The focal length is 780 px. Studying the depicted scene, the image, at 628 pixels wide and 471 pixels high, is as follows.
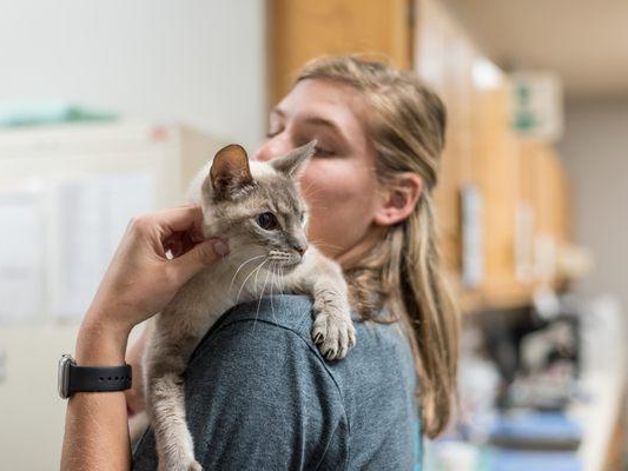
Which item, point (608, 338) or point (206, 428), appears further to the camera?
point (608, 338)

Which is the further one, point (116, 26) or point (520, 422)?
point (520, 422)

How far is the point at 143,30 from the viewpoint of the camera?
5.01ft

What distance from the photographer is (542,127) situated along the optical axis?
397 centimetres

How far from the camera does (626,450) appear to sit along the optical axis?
214 inches

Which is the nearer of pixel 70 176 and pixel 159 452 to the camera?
pixel 159 452

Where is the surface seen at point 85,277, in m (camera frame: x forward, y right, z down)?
(1.41, -0.41, 0.08)

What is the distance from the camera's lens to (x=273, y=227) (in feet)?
3.02

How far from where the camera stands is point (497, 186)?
324 centimetres

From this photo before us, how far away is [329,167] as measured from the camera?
1098 mm

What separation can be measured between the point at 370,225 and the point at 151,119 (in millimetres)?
737

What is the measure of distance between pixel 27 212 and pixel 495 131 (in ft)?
7.21

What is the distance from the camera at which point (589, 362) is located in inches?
183

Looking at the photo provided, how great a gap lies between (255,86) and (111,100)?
0.34 m

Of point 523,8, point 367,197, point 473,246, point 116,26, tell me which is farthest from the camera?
point 523,8

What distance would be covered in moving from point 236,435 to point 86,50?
886 millimetres

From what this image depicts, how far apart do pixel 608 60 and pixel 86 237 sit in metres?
4.56

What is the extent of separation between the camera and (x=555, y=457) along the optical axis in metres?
2.59

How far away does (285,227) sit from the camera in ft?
3.03

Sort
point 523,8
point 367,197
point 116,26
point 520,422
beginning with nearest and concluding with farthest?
1. point 367,197
2. point 116,26
3. point 520,422
4. point 523,8

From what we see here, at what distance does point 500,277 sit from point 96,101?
6.73 ft

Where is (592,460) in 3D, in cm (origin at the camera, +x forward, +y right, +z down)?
(256, 92, 75)

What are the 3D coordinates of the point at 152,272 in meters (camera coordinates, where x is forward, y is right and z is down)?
(0.84, -0.17, 0.04)
